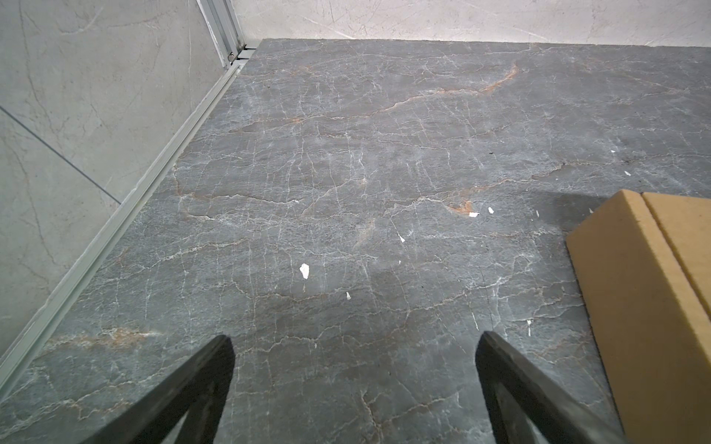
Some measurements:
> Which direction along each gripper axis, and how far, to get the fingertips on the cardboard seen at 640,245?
Right 5.5 inches; up 0.7 inches; forward 1.6 inches.
